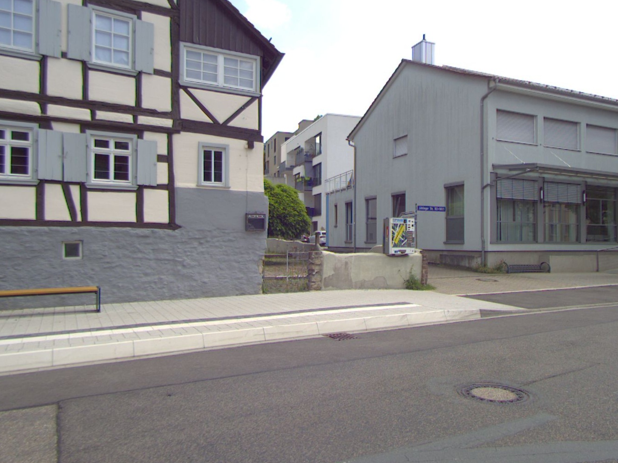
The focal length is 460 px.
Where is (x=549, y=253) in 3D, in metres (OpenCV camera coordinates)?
(10.88, 0.95, 20.56)

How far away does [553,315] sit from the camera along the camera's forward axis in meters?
9.29

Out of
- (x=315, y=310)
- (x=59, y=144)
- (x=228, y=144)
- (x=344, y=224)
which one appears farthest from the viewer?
(x=344, y=224)

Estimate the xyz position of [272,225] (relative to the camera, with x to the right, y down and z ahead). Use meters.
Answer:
(-1.70, -0.28, 21.21)

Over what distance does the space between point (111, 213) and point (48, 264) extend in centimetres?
158

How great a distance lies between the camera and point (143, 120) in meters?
10.3

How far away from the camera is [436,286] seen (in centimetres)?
1363

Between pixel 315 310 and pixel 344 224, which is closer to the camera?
pixel 315 310

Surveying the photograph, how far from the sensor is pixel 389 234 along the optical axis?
13.3m

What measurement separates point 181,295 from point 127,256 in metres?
1.48

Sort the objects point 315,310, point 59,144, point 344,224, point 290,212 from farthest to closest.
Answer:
point 344,224, point 290,212, point 59,144, point 315,310

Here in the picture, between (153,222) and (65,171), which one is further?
(153,222)

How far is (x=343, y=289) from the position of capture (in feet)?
39.2

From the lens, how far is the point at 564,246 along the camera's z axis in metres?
21.9

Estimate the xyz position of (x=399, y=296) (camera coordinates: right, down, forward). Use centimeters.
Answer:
(215, 149, 1084)

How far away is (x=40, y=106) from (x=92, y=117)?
0.96 m

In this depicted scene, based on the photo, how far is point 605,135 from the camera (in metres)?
23.3

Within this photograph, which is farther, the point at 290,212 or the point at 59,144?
the point at 290,212

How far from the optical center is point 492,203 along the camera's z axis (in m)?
19.8

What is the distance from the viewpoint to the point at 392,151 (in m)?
26.2

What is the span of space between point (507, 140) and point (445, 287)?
9.87m

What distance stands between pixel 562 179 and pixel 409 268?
12.5 meters

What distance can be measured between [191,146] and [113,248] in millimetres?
2865
